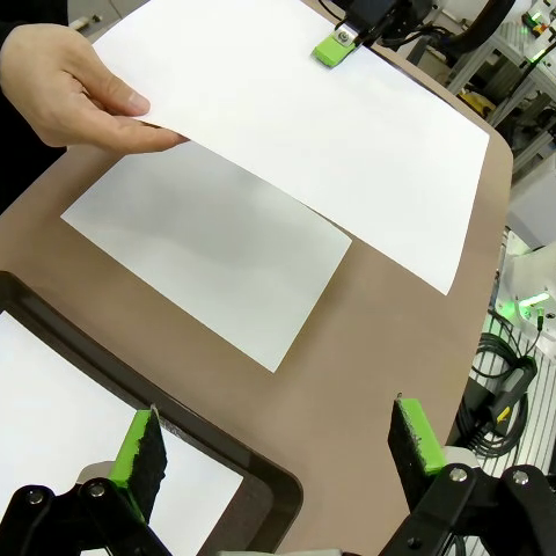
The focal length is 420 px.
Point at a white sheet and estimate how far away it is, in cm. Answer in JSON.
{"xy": [235, 251], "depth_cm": 48.5}
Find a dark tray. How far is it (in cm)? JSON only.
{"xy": [261, 512], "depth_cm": 37.9}
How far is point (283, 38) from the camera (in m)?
0.33
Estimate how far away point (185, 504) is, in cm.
36.4
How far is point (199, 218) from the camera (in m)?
0.49
